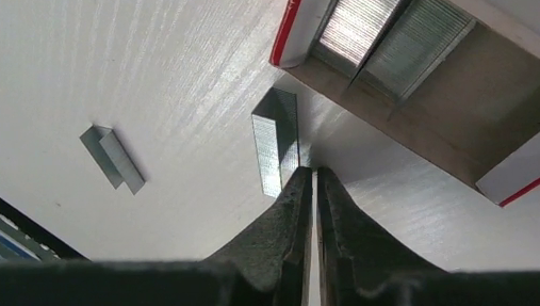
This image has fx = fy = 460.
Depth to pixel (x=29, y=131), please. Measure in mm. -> Roughly 241 millimetres from the viewpoint.
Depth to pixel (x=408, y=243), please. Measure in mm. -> About 154 millimetres.
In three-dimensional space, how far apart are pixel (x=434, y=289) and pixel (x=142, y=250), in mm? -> They're about 278 millimetres apart.
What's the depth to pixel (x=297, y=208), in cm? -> Roughly 10.5 centimetres from the viewpoint.
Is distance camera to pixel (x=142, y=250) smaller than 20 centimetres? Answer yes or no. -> No
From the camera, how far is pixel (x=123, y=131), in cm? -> Depth: 19.4 centimetres.
